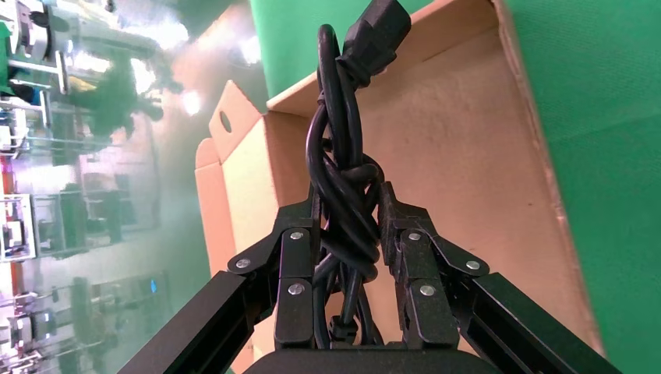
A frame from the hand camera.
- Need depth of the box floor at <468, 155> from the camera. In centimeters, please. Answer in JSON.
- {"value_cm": 23.3}
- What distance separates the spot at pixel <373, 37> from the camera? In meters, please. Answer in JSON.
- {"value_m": 0.153}
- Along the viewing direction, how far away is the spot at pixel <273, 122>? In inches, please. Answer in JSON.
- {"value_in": 12.4}
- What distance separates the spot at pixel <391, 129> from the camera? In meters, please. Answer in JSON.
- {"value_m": 0.269}
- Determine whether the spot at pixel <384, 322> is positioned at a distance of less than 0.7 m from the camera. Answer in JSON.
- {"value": true}
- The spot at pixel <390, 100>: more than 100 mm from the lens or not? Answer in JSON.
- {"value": true}
